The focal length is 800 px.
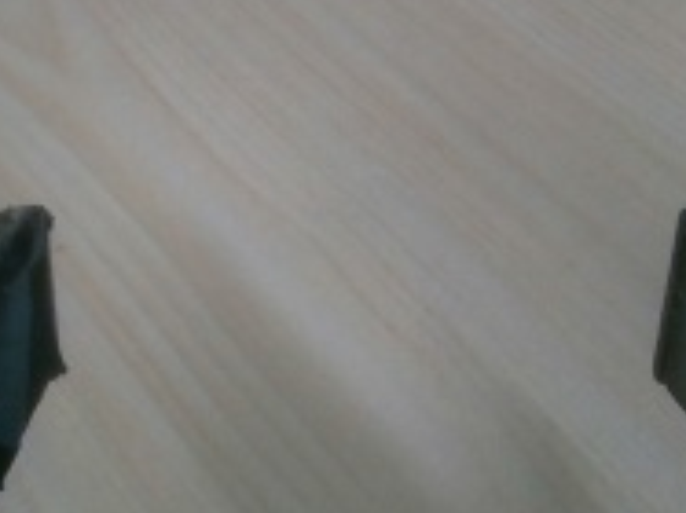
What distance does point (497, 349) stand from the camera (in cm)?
14.1

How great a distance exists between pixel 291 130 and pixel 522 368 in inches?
2.48

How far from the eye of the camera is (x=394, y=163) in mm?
156

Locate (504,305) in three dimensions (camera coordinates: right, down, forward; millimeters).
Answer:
(28, 9, 144)

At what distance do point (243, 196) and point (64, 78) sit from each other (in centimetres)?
4.9

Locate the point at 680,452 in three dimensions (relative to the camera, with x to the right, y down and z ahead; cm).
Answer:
(5.4, 3.1, 13.5)

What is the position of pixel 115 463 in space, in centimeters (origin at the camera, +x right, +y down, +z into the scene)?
(-3.8, 3.4, 13.2)

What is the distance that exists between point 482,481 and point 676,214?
2.47 inches

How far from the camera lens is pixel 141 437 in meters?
0.133

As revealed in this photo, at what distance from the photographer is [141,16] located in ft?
0.560

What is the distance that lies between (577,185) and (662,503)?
5.8cm

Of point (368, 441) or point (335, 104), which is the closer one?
point (368, 441)

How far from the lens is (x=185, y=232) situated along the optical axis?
0.149 metres

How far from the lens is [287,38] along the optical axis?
0.552 feet

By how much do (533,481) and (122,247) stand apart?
0.269ft

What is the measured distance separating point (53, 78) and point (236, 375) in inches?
3.03

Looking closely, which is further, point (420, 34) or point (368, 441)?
point (420, 34)

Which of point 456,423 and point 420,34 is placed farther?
point 420,34

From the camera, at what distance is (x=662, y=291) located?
14.7cm

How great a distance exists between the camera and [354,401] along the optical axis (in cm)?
13.7

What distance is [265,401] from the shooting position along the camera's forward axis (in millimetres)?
136
